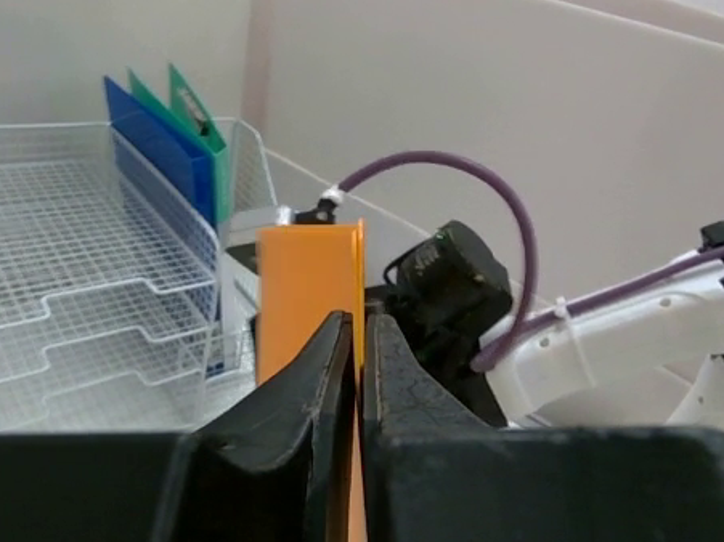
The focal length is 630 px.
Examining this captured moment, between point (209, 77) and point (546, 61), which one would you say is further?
point (209, 77)

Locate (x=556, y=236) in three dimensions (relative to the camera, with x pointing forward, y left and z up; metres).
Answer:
(0.822, -0.258, 0.046)

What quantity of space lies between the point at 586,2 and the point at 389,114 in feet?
1.002

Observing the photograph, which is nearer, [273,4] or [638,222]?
[638,222]

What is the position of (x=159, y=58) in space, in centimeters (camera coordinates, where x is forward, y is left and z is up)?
(87.4, 28.0, 29.6)

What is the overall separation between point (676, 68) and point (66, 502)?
76.1 centimetres

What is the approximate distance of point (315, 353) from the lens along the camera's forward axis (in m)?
0.112

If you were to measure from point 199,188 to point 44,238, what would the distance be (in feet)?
0.955

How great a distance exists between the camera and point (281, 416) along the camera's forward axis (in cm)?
8.5

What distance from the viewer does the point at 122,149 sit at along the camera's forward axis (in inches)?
29.98

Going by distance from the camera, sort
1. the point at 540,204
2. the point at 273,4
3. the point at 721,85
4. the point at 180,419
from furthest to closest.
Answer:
the point at 273,4
the point at 540,204
the point at 180,419
the point at 721,85

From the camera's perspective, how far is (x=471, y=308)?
0.420m

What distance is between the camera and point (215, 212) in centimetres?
64.6

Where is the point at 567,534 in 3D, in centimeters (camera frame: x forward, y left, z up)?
(3.0, -1.0, -1.3)

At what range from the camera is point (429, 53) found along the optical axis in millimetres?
837

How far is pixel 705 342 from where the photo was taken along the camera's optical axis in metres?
0.411

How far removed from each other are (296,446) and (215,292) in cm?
58.1

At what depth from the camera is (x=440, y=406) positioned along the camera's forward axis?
88mm

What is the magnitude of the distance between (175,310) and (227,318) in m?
0.083

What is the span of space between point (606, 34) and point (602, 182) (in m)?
0.173

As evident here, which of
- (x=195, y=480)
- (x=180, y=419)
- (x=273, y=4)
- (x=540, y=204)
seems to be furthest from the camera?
(x=273, y=4)

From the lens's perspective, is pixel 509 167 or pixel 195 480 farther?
pixel 509 167

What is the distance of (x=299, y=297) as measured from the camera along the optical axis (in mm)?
170
